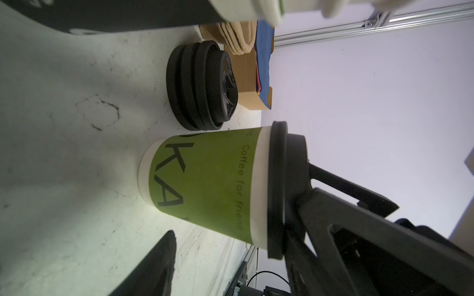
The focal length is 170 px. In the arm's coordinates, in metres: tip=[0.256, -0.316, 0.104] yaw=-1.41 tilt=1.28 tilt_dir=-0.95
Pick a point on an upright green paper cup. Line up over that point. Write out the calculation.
Upright green paper cup: at (205, 184)
Spot straight below the gripper: (233, 239)
Error right in the image ≈ 0.003 m
Error up in the image ≈ 0.028 m
Image right, in the arm's axes = (cos(yaw), sin(yaw)) = (cos(-1.41), sin(-1.41)) = (0.160, -0.987)
Image up, in the arm's axes = (-sin(yaw), cos(yaw)) = (0.987, 0.160)
Move = error right × image right + error up × image up = 0.003 × (0.160, -0.987) + 0.028 × (0.987, 0.160) = (0.028, 0.002) m
New position = tip + move = (0.256, -0.316) + (0.028, 0.002) = (0.284, -0.314) m
Length of the move = √(0.028² + 0.002²) = 0.028 m
Lined up to begin with (within 0.02 m)? 0.028 ≥ 0.02, so no
